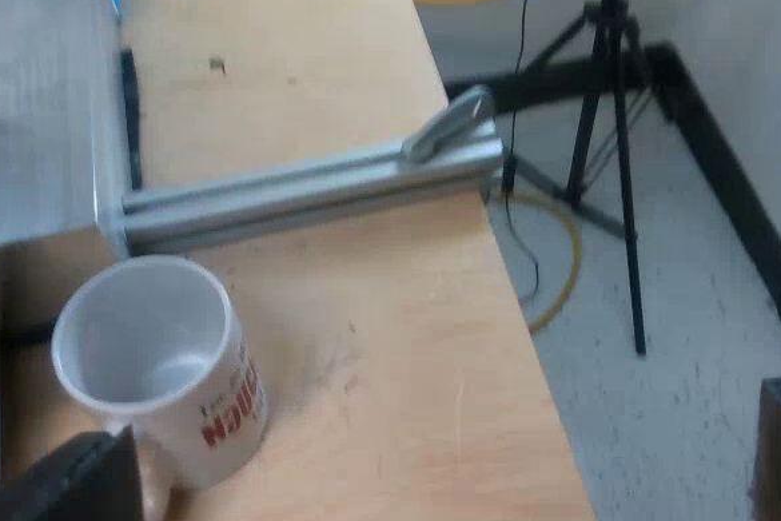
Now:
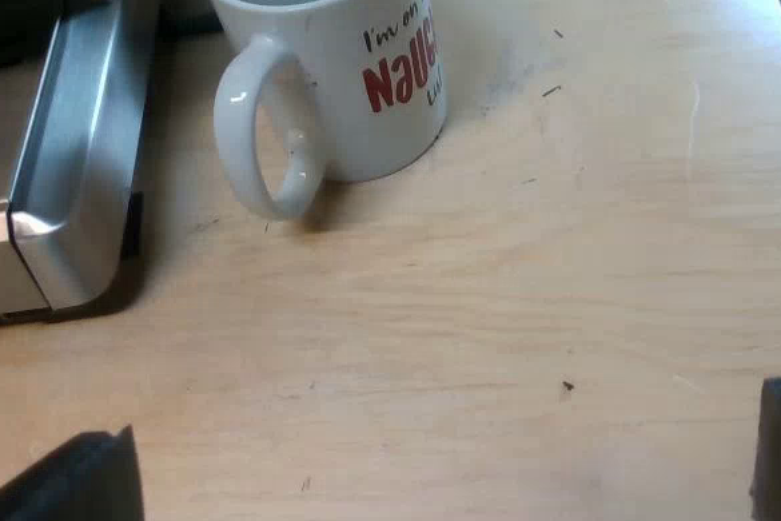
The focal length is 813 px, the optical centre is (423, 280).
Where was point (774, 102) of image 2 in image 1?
[516, 385]
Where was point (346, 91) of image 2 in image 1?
[187, 443]
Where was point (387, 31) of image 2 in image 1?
[219, 398]
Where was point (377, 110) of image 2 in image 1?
[212, 445]
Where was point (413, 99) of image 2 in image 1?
[241, 426]
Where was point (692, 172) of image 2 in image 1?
[463, 453]
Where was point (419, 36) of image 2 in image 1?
[243, 385]
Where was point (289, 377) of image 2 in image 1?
out of view
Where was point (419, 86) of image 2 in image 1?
[246, 415]
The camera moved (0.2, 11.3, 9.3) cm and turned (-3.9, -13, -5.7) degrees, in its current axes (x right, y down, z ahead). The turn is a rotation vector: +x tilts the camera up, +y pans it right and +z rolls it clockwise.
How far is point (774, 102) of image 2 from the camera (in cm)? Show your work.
Match in image 1: (516, 385)
Lens distortion: small
Without the rotation = (516, 385) rotated by (3.9, 13, 5.7) degrees = (701, 352)
Disparity in y = 352 − 102 = 250 px
Pixels from centre = 352 − 280 = 72 px
Depth = (focal length × move down − pixels from centre × move ahead) ÷ disparity = (813 × 11.3 − 72 × 9.3) ÷ 250 = (9186.9 − 669.6) ÷ 250 = 8517.3 ÷ 250 = 34.1 cm
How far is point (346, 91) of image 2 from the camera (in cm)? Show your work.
Match in image 1: (187, 443)
Lens distortion: small
Without the rotation = (187, 443) rotated by (3.9, 13, 5.7) degrees = (367, 367)
Disparity in y = 367 − 91 = 276 px
Pixels from centre = 367 − 280 = 87 px
Depth = (focal length × move down − pixels from centre × move ahead) ÷ disparity = (813 × 11.3 − 87 × 9.3) ÷ 276 = (9186.9 − 809.1) ÷ 276 = 8377.8 ÷ 276 = 30.4 cm
